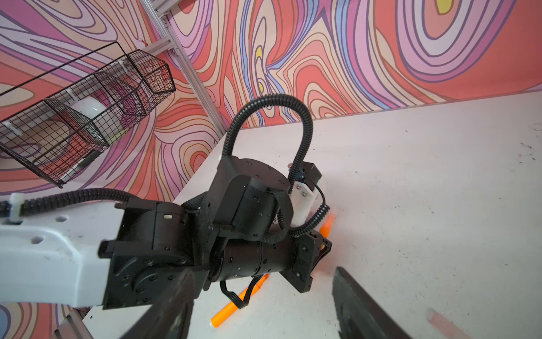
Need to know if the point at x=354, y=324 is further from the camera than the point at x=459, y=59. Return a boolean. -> False
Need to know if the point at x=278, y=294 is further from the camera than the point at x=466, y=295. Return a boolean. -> True
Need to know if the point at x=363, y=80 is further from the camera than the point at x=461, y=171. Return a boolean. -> True
